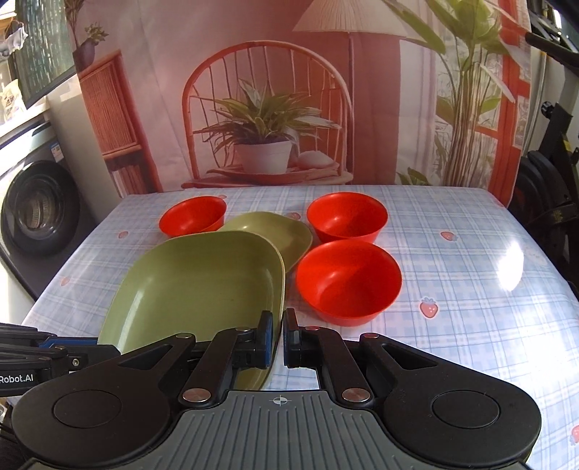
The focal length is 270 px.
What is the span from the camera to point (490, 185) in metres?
0.557

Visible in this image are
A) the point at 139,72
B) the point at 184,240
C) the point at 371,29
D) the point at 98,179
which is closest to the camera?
the point at 184,240

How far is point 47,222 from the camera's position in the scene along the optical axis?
41.97 inches

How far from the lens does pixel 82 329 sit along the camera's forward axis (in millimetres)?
327

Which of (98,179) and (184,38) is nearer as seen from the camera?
(184,38)

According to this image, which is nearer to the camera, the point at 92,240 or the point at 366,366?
the point at 366,366

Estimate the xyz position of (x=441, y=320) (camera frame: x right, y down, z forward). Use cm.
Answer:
(19.7, 8.2, 27.6)

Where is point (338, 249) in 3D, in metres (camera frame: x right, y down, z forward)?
(0.076, -0.003, 0.333)

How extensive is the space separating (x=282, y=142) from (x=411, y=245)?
396mm

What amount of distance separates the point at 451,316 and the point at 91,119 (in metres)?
0.978

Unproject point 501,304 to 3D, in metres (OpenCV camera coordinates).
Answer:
(0.302, 0.071, 0.268)

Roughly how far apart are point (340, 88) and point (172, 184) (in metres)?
0.526

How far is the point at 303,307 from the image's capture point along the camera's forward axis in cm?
32.5

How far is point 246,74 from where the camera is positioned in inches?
19.97

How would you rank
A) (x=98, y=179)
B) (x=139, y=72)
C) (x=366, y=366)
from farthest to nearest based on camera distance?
(x=98, y=179)
(x=139, y=72)
(x=366, y=366)

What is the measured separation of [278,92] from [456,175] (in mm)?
500

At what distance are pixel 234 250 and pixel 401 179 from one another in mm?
598

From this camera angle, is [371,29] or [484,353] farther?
[371,29]

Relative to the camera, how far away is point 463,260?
1.107ft

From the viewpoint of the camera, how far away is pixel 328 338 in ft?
0.295

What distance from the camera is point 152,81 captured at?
527 millimetres

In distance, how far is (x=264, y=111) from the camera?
22.32 inches

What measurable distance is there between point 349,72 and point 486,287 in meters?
0.493
